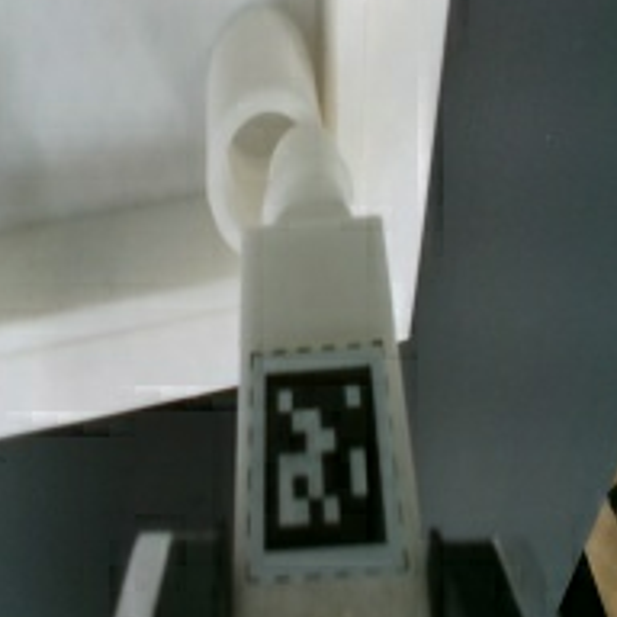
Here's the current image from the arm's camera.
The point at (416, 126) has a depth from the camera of 14.1 cm.
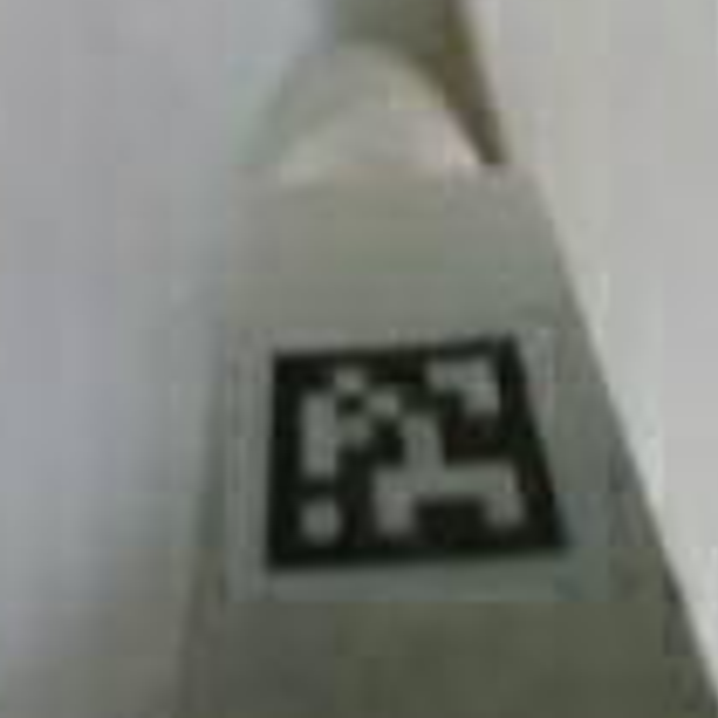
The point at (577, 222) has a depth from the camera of 12.2 cm.
